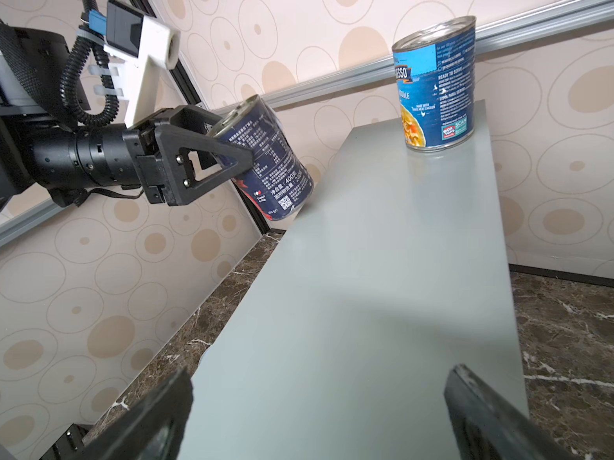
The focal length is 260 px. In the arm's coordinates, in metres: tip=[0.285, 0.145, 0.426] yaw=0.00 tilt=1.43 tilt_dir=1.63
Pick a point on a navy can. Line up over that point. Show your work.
Navy can: at (434, 56)
Spot straight below the gripper: (361, 448)
Offset right in the picture ≈ 0.135 m
Offset up in the picture ≈ 0.262 m
Picture right, in the arm's axes = (cos(yaw), sin(yaw)) = (cos(0.00), sin(0.00)) = (1.000, 0.000)
Picture up, in the arm's axes = (-sin(yaw), cos(yaw)) = (0.000, 1.000)
Move = offset right × picture right + offset up × picture up = 0.135 × (1.000, 0.000) + 0.262 × (0.000, 1.000) = (0.135, 0.262) m
Target = tip + move = (0.285, 0.145) + (0.135, 0.262) = (0.420, 0.407) m
Distance to move = √(0.135² + 0.262²) = 0.295 m
Lined up before moving (within 0.02 m)? 0.295 ≥ 0.02, so no
